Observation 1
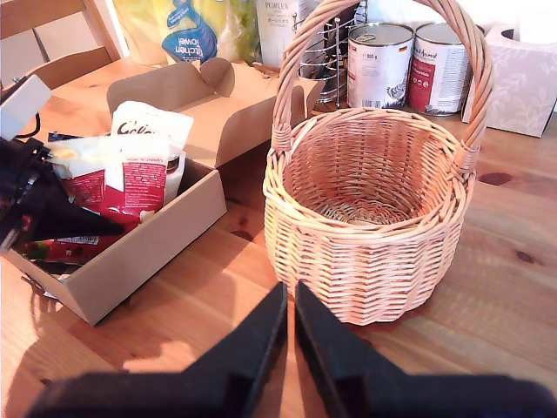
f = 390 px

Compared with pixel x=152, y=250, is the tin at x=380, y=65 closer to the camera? no
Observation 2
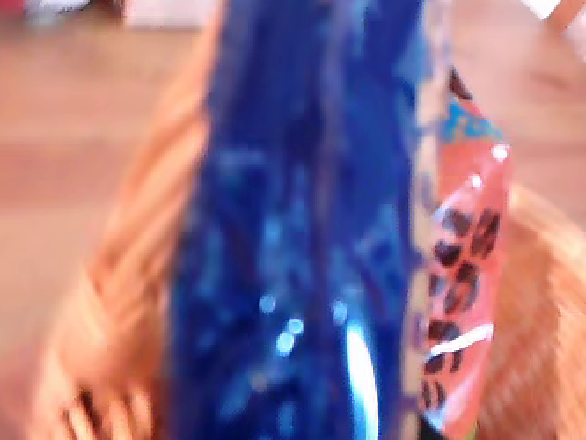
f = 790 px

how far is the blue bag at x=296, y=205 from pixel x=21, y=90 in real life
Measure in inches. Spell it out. fourteen inches
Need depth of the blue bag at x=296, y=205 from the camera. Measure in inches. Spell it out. three inches
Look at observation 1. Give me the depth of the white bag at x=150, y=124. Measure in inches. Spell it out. nineteen inches
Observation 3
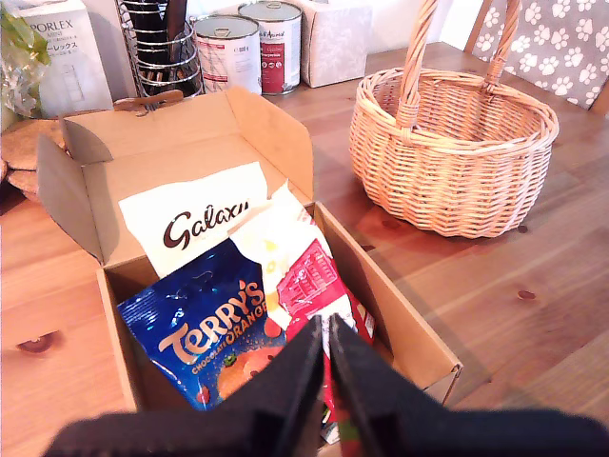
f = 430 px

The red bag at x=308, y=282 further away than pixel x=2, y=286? no
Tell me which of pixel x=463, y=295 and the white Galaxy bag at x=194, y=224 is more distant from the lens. pixel x=463, y=295
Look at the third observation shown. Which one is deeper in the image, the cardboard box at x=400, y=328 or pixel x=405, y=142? pixel x=405, y=142
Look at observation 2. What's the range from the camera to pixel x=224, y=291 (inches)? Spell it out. three inches
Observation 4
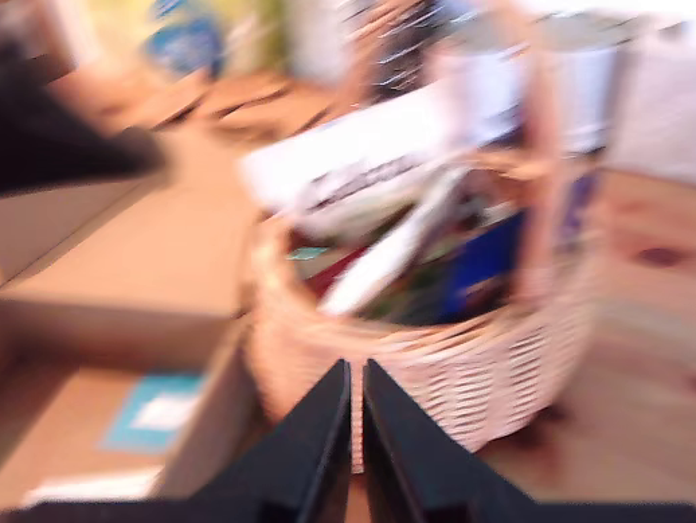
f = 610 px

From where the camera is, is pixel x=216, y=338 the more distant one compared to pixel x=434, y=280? yes
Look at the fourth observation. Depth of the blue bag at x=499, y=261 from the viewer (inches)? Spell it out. twelve inches
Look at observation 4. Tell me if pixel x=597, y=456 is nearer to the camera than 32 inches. yes
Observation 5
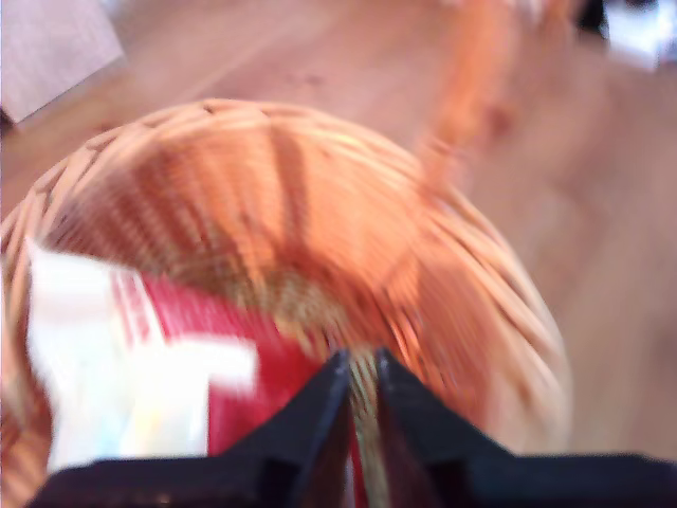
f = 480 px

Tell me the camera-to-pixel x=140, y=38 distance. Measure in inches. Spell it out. eighteen inches
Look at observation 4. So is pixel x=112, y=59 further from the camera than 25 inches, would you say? yes
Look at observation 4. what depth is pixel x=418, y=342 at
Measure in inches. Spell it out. twelve inches
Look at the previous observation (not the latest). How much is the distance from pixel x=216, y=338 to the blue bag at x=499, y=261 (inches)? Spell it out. eight inches
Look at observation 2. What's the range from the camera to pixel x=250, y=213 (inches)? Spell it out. three inches
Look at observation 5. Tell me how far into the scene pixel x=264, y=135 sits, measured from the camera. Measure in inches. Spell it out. nine inches
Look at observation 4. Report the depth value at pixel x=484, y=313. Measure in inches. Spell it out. thirteen inches
